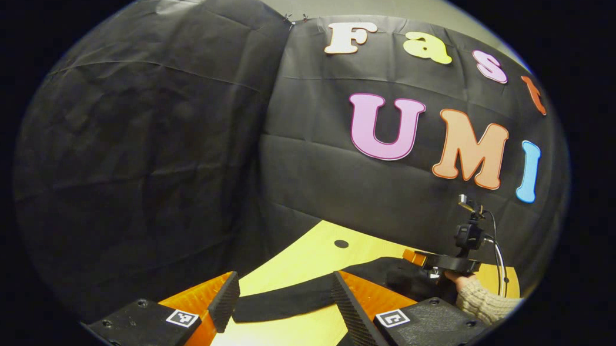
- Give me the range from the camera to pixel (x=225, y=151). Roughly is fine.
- It's roughly 27 in from the lens.
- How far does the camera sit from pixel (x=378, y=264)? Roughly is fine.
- Pixel (x=378, y=264) sits about 19 in away.
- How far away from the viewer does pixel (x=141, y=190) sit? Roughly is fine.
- Looks like 15 in.
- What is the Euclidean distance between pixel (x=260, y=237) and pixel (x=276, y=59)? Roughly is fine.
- Roughly 47 in.
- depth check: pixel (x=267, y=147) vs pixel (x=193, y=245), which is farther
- Looks like pixel (x=267, y=147).
